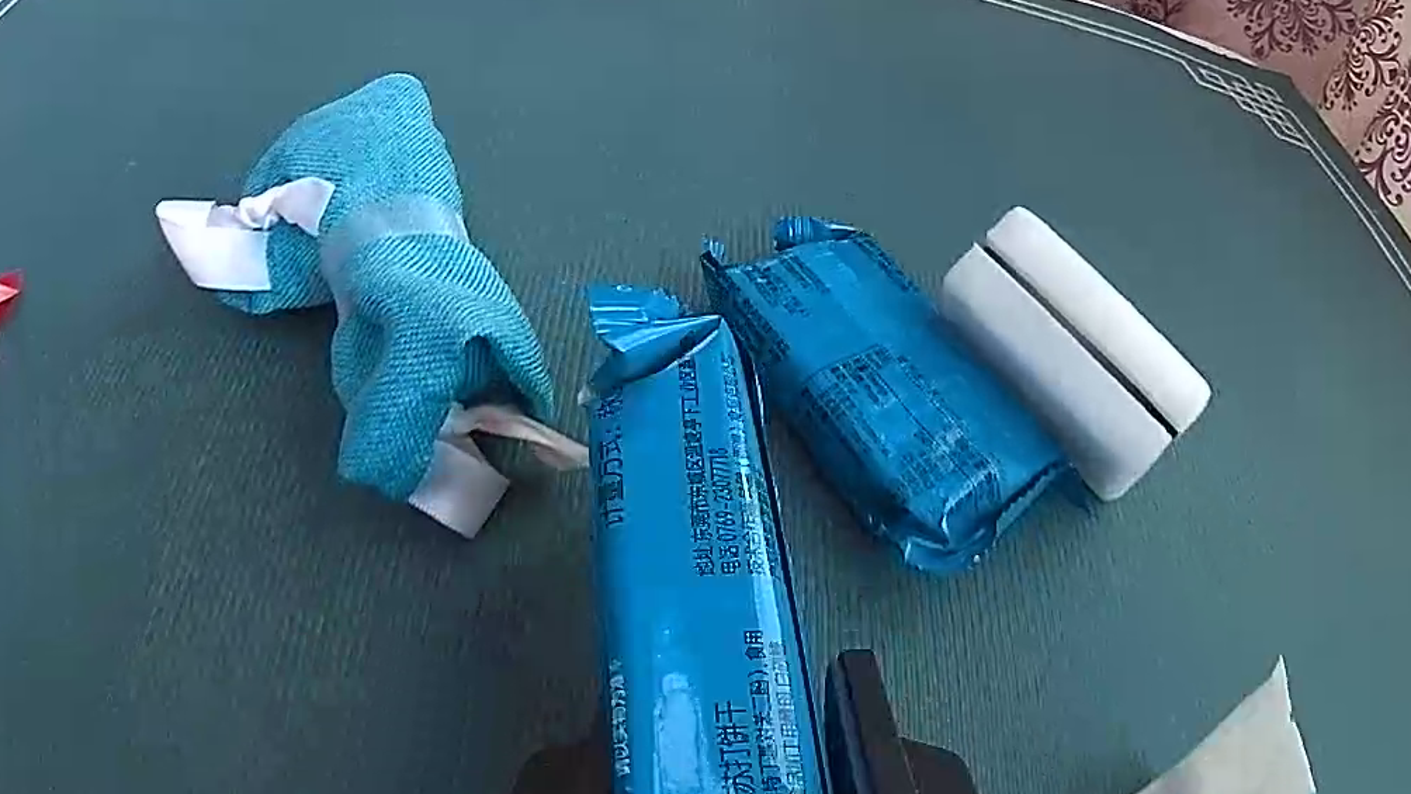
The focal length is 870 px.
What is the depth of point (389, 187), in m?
0.162
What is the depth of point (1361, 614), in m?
0.198
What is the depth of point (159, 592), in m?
0.138
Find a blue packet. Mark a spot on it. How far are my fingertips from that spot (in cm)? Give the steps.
Where the fingertips would meet: pixel (749, 677), depth ≈ 13.1 cm
Blue packet: pixel (914, 430), depth ≈ 17.3 cm
Forward = object depth - fingertip depth = 17.3 - 13.1 = 4.2 cm
Right of the fingertips ≈ 3.3 cm
Down from the fingertips ≈ -3.9 cm
Distance = sqrt(forward^2 + right^2 + down^2) = sqrt(4.2^2 + 3.3^2 + (-3.9)^2) = 6.6 cm
